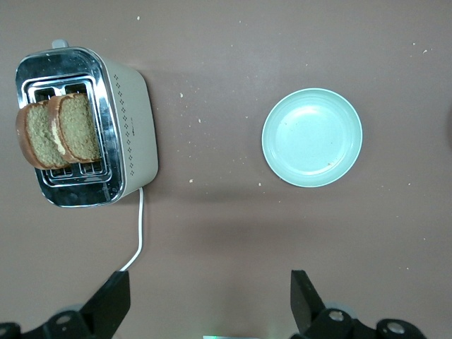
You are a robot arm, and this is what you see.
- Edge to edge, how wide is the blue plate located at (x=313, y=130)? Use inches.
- About 7.8 in.
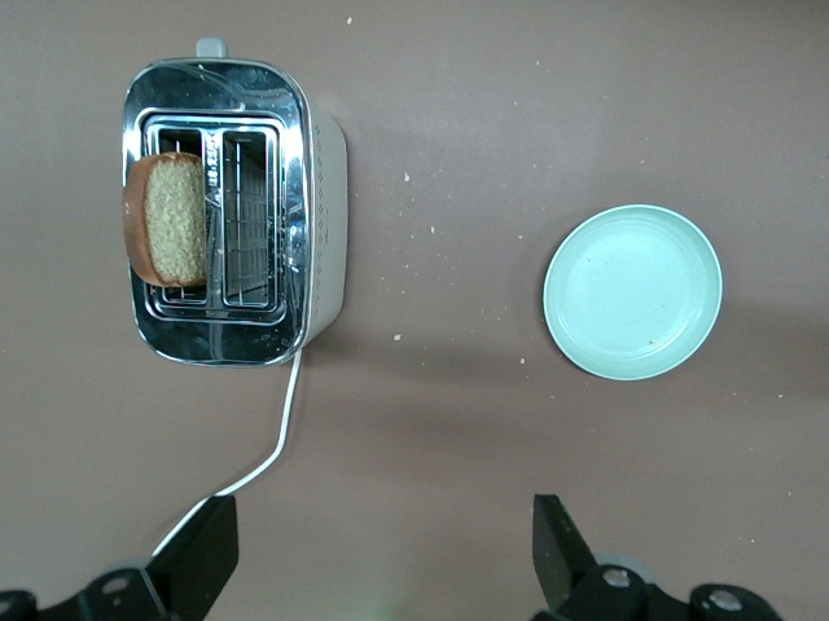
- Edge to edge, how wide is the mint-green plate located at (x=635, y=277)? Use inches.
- About 7.8 in.
